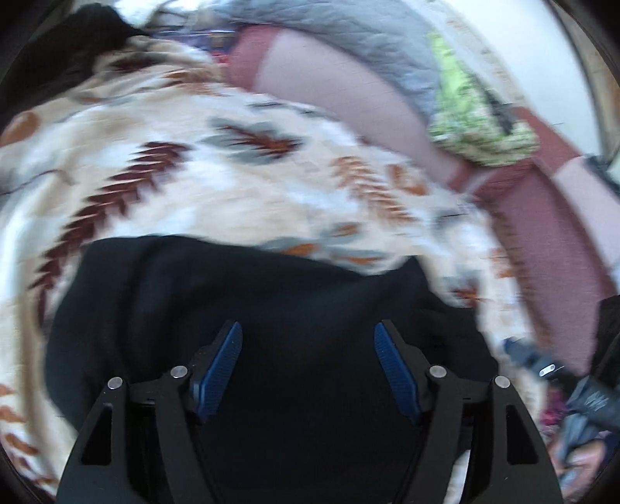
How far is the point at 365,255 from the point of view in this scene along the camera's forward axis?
25.1cm

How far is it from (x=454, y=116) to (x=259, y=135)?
477mm

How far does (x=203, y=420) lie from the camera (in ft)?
0.181

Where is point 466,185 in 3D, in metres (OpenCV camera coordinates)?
(0.548, -0.259, 0.665)

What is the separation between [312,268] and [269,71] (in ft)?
1.579

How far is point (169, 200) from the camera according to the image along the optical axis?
0.172 meters

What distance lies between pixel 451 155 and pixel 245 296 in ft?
2.296

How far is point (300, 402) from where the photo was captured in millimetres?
119

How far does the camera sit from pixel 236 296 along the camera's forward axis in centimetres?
13.6

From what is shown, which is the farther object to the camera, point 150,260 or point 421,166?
point 421,166

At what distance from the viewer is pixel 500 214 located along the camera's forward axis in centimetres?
61.5

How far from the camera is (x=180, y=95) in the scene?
0.874 ft

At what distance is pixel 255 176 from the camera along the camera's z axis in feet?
0.776

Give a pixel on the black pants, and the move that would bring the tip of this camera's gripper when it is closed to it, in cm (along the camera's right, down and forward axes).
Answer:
(271,294), offset (-2.3, -1.3, 1.8)

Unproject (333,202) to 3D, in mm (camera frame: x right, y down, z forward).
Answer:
(30, -67, 275)

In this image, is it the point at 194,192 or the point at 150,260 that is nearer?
the point at 150,260

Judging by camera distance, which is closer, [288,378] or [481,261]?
[288,378]

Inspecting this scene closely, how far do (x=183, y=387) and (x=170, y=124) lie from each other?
0.292 meters
